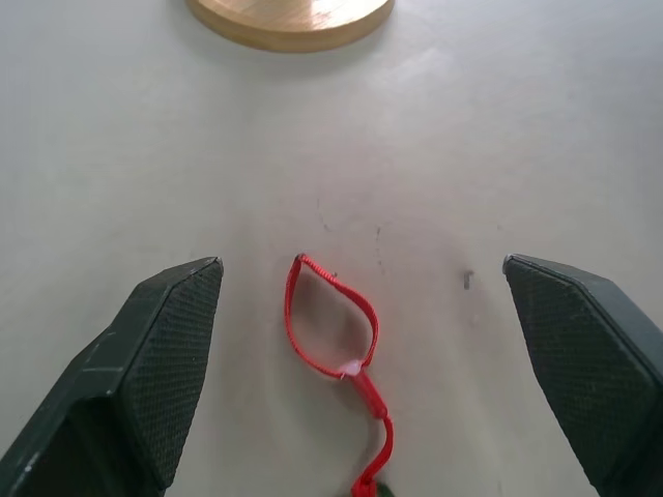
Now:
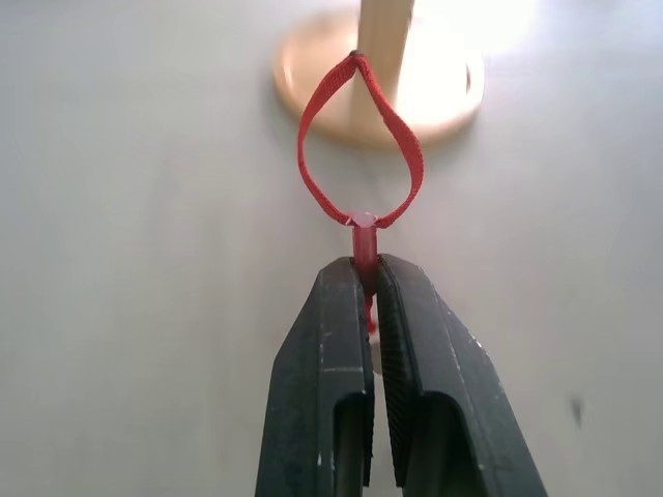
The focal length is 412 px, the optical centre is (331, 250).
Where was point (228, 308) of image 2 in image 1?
[134, 199]
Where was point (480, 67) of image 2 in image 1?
out of view
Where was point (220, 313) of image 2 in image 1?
[126, 204]
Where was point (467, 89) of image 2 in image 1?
out of view
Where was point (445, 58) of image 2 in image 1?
out of view
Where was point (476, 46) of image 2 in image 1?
out of view
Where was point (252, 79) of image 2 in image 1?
out of view
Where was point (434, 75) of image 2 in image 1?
out of view
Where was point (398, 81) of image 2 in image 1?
out of view
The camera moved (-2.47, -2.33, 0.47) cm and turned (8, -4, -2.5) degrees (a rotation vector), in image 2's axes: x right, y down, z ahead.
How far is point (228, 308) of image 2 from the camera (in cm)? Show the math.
Same point in image 1: (134, 199)
Lens distortion: small
Without the rotation = (134, 199) rotated by (-8, 4, 2.5) degrees = (171, 250)
Shift in y = 250 - 308 = -58 px
Pixels from centre = 250 - 250 = 0 px
Depth = (focal length · move down - pixels from centre · move ahead) / shift = (412 · (-2.33) - 0 · 0.47) / (-58) = (-959.96 - 0) / (-58) = -959.96 / (-58) = 16.6 cm
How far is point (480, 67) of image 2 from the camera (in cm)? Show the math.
Same point in image 1: out of view, so can't triangulate
Depth by eye ≈ 27.3 cm
